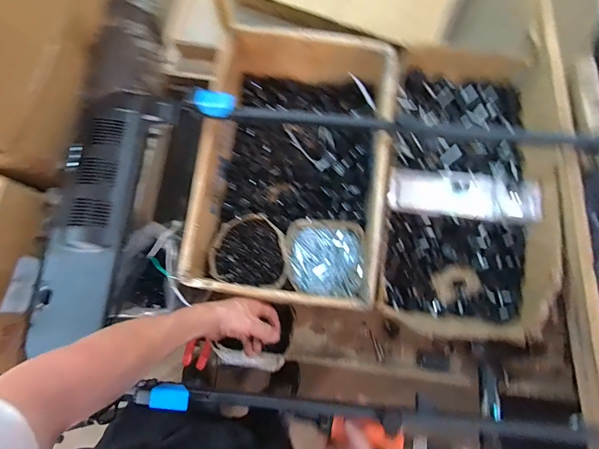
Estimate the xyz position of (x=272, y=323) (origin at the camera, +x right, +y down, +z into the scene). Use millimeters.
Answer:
(-49, 179, 648)

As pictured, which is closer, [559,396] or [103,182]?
[103,182]

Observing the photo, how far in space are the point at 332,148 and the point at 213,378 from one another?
1.023 meters

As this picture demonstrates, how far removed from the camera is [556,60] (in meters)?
0.748

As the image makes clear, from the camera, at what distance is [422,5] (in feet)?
5.469

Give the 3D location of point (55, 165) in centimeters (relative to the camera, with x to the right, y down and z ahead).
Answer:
(-45.2, -10.9, 66.5)

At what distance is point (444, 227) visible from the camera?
76.6cm

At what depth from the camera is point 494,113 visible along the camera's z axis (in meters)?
0.832

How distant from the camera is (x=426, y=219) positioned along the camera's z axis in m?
0.753

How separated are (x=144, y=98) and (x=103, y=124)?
0.084 meters

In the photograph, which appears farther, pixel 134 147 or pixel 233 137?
pixel 233 137

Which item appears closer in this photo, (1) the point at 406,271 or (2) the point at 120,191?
(2) the point at 120,191

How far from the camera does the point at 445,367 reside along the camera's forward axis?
0.807 meters

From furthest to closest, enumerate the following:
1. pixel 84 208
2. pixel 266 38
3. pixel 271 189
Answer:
pixel 271 189
pixel 266 38
pixel 84 208

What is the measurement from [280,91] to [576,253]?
686 millimetres

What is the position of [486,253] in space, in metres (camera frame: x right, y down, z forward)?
(0.400, 0.061, 0.767)

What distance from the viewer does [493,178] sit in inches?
29.82

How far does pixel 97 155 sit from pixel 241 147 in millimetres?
307

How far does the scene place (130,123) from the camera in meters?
0.616

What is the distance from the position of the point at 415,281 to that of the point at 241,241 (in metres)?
0.382

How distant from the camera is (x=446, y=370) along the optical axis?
31.88 inches

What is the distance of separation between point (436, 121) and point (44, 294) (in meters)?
0.847

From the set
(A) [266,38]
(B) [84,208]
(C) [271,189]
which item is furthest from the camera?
(C) [271,189]
